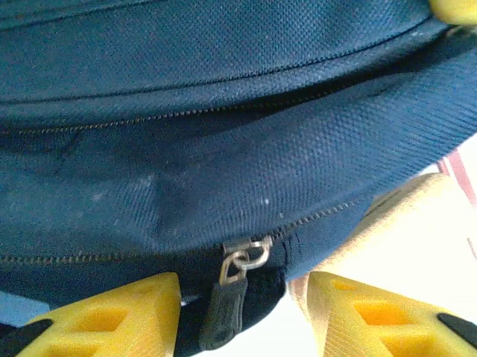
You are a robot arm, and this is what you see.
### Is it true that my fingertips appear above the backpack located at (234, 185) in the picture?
No.

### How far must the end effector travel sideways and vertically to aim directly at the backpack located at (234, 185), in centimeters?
0.3 cm left and 4.0 cm up in the tool frame.

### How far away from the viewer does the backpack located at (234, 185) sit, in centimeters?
I'd estimate 6.9 cm.

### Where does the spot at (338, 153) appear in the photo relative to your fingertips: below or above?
In the photo, the spot at (338, 153) is above the fingertips.

